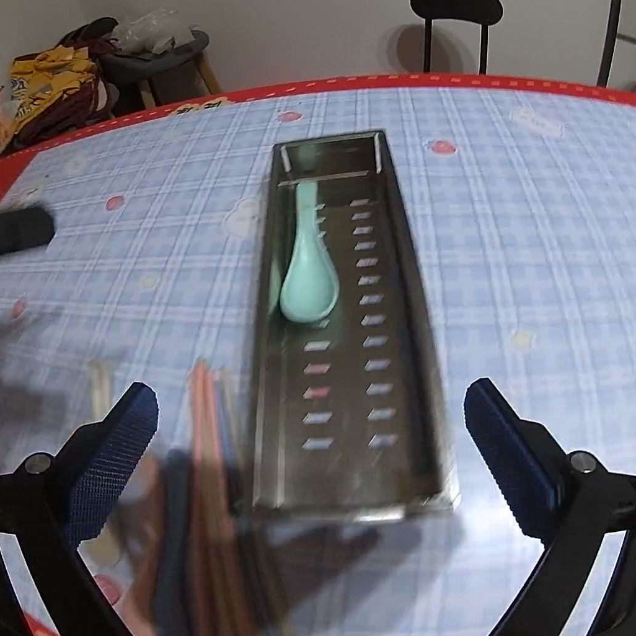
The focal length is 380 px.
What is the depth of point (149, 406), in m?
0.105
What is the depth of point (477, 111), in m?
0.374
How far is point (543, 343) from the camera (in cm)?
20.9
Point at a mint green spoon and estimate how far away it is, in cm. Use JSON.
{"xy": [309, 294], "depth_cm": 24.0}
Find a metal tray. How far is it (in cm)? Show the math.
Pixel: (353, 442)
Edge pixels: (255, 342), (428, 319)
Apparent size = sqrt((428 - 255)^2 + (342 - 319)^2) = 175 px
Actual size ≈ 9.3 cm
Distance from the camera = focal length * actual size / apparent size = 380 * 9.3 / 175 = 20.2 cm
